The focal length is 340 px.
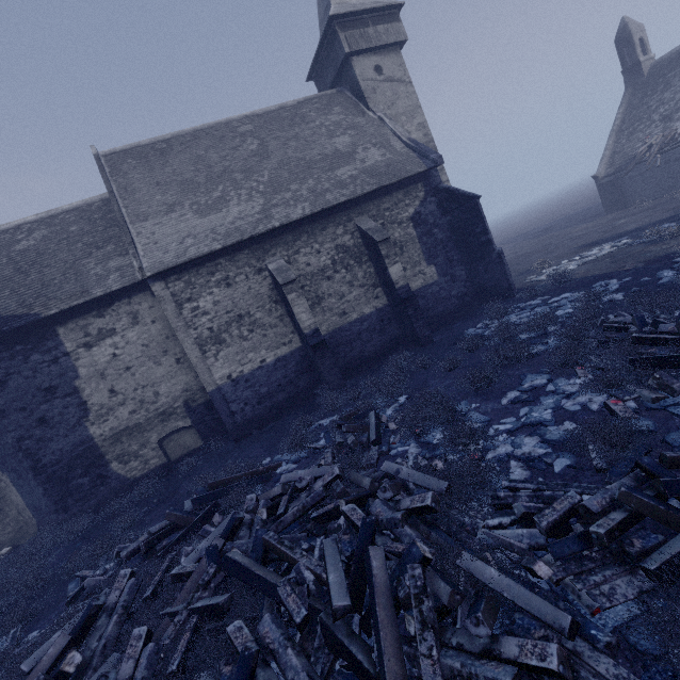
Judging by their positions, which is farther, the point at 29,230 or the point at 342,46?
the point at 342,46

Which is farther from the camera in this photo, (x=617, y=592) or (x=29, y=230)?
(x=29, y=230)

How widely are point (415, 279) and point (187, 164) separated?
11257mm

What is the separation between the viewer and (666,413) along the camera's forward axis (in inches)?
206

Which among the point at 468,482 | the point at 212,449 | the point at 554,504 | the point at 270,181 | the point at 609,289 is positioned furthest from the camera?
the point at 270,181

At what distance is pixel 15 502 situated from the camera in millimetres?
12995

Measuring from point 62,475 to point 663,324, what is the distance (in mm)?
17547

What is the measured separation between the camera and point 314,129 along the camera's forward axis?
54.2 feet

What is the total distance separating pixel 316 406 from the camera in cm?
1323

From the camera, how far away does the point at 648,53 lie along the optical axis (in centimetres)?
2631

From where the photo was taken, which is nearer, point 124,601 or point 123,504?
point 124,601

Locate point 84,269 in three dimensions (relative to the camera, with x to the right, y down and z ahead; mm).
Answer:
(-9406, -2614, 12571)

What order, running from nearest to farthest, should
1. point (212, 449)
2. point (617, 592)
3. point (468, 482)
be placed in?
point (617, 592)
point (468, 482)
point (212, 449)

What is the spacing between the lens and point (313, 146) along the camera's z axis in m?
16.0

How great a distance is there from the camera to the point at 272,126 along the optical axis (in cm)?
1644

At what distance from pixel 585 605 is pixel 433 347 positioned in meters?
10.8

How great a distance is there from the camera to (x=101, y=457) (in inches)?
486

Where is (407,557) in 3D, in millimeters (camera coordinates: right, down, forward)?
(813, 2616, 4094)

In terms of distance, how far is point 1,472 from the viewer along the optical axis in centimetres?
1264

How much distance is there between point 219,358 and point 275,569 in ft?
28.9

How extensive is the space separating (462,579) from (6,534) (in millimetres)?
17285

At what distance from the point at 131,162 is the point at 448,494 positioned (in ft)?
57.3

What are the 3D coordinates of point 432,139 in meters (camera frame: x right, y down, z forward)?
(5.02, -10.93, 18.55)
